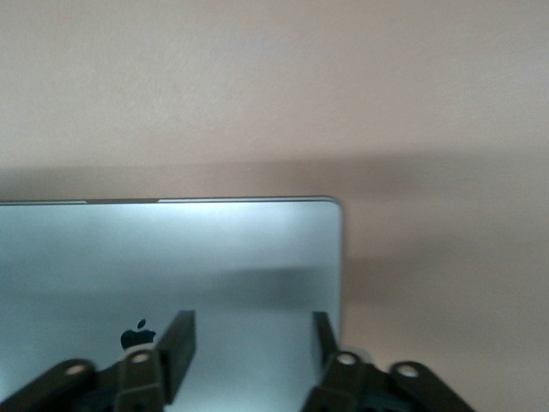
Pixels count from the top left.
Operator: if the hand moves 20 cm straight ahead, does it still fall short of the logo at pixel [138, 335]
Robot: No
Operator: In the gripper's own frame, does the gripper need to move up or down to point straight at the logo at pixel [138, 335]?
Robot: down
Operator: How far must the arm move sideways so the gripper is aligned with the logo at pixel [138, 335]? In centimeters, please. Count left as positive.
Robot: +9.7
